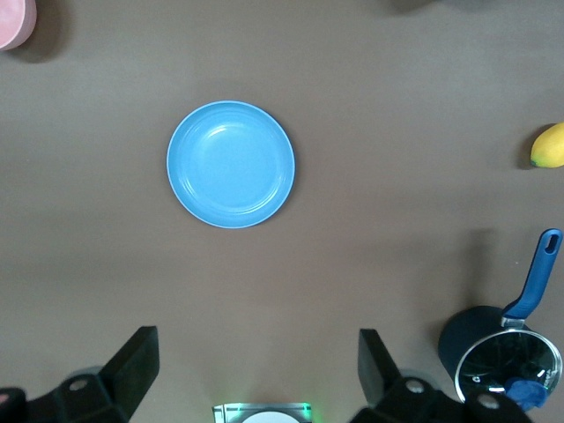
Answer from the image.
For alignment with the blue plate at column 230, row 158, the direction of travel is left.
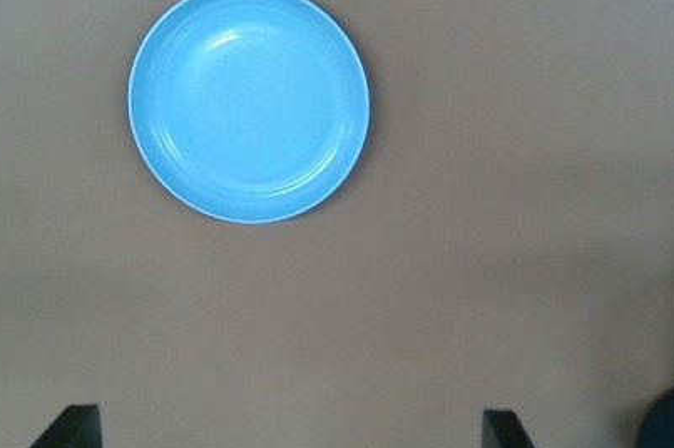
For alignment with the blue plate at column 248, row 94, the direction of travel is left.
